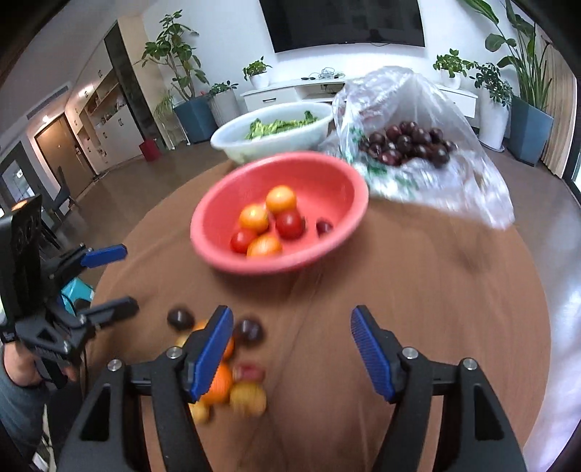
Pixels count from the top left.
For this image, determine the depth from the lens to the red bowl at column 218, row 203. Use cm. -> ~26.8 cm
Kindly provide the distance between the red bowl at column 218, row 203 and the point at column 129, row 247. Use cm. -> ~23.5 cm
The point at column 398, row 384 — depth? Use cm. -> ~6.1 cm
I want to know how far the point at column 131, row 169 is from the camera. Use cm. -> ~258.3 cm
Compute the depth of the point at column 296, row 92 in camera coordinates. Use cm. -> ~155.5 cm
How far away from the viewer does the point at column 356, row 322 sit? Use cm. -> ~10.7 cm
